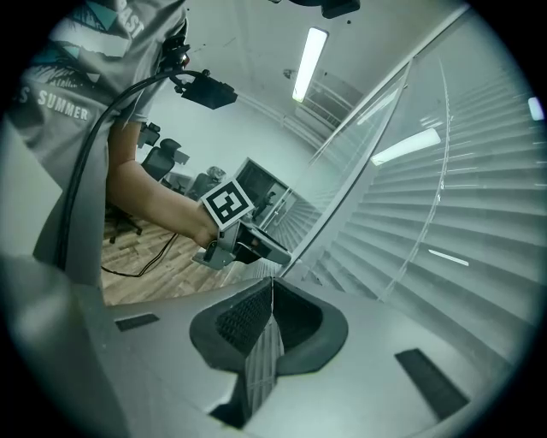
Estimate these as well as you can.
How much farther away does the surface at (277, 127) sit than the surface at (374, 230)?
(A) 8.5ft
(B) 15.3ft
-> A
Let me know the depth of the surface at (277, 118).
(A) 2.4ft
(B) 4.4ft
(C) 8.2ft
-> C
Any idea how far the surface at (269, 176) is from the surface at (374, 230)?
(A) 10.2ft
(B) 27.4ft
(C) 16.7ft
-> A
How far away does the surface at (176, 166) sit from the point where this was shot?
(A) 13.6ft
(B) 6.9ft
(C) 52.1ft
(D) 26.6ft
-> B
